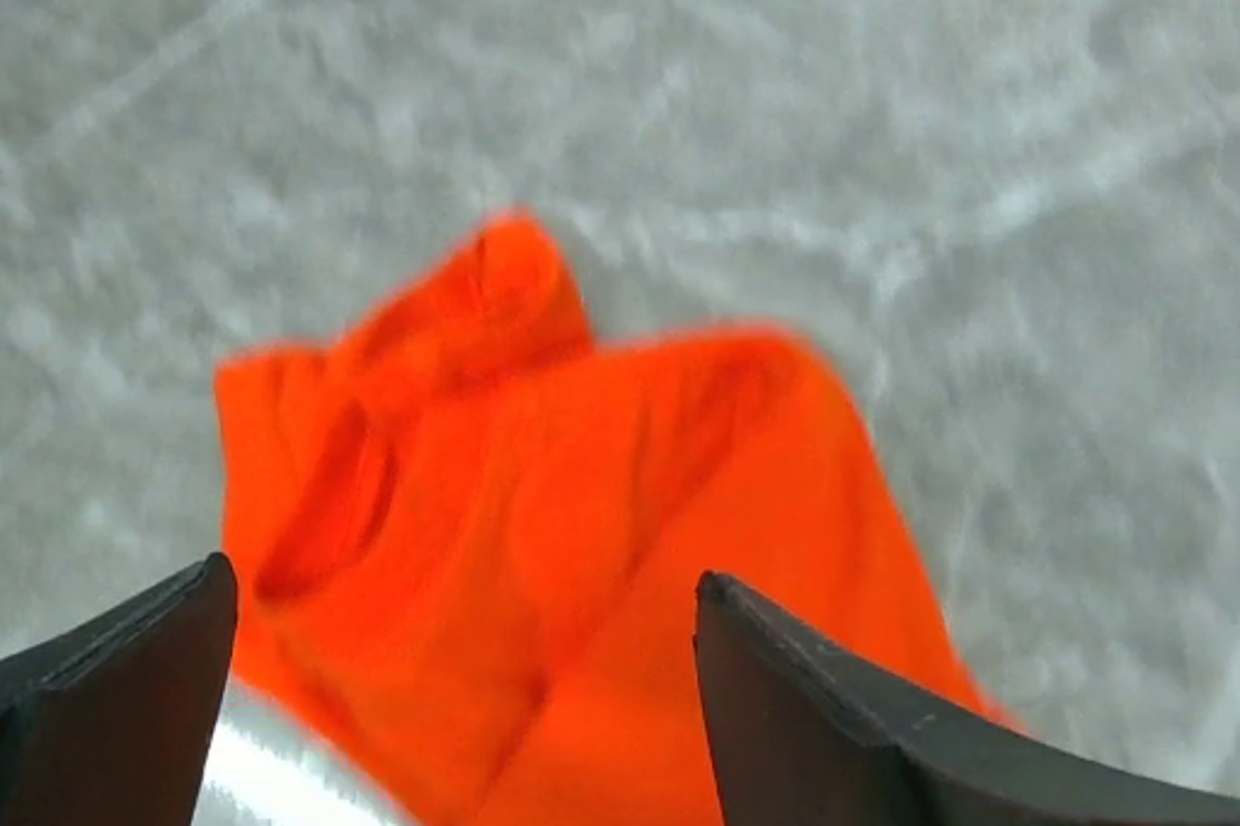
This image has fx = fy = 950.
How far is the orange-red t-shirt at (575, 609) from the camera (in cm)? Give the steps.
True size ~ 18.5 cm
Edges: (408, 816), (797, 337)
Size in the image = sqrt((797 - 408)**2 + (816 - 337)**2) = 617 px
Depth = focal length * true size / size in the image = 950 * 18.5 / 617 = 28.5 cm
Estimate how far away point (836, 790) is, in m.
0.087
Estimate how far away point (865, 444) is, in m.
0.283
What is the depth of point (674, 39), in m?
0.312
